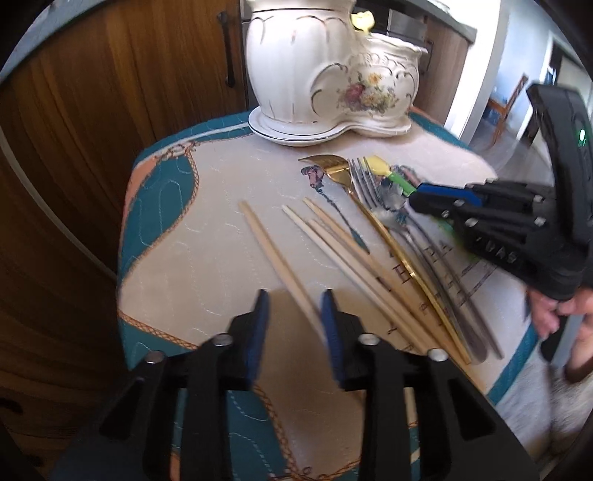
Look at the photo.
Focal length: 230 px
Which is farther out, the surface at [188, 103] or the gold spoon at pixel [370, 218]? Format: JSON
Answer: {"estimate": "surface at [188, 103]"}
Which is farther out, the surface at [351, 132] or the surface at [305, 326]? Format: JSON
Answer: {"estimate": "surface at [351, 132]"}
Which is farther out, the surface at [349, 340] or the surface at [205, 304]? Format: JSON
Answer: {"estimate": "surface at [205, 304]"}
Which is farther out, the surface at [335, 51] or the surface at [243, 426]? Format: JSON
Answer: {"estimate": "surface at [335, 51]"}
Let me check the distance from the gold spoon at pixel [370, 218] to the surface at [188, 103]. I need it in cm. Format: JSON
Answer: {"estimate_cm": 37.5}
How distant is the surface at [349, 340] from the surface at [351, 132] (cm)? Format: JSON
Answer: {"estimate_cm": 22.5}
